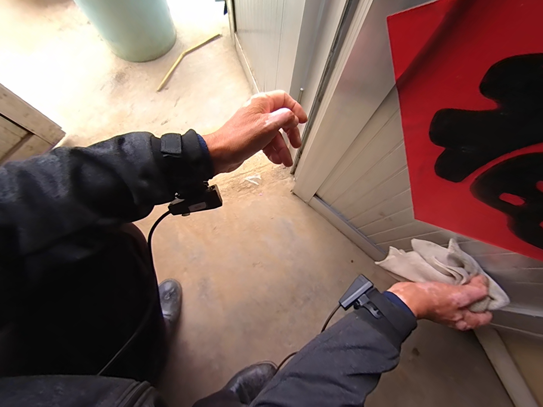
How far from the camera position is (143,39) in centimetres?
80.7

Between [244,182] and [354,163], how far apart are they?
39.7 centimetres

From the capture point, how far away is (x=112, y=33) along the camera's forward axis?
2.674 ft

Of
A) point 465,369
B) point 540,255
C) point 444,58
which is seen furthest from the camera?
point 465,369

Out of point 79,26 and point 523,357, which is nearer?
point 523,357

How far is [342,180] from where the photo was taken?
1.633ft

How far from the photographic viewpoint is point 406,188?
14.89 inches

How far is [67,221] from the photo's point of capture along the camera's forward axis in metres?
0.221

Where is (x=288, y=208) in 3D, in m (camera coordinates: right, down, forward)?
(0.055, 0.016, 0.720)

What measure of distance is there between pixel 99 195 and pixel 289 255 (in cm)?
52.2

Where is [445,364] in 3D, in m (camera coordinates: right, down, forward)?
(0.497, 0.461, 0.651)

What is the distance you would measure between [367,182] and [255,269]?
0.401 m

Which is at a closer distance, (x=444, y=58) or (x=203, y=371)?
(x=444, y=58)

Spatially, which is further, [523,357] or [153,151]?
[523,357]

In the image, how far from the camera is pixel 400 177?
0.370m

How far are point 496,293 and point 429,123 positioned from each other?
306mm

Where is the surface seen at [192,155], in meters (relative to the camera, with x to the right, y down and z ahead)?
(-0.091, -0.056, 0.265)

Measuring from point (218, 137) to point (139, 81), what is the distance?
0.809 m

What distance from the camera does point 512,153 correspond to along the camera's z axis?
0.770 feet

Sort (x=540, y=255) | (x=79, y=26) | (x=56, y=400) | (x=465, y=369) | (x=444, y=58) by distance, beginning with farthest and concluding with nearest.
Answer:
1. (x=79, y=26)
2. (x=465, y=369)
3. (x=540, y=255)
4. (x=444, y=58)
5. (x=56, y=400)

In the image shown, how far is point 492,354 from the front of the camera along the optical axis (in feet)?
1.988

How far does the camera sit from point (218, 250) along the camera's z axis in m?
0.678

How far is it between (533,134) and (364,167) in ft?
0.706
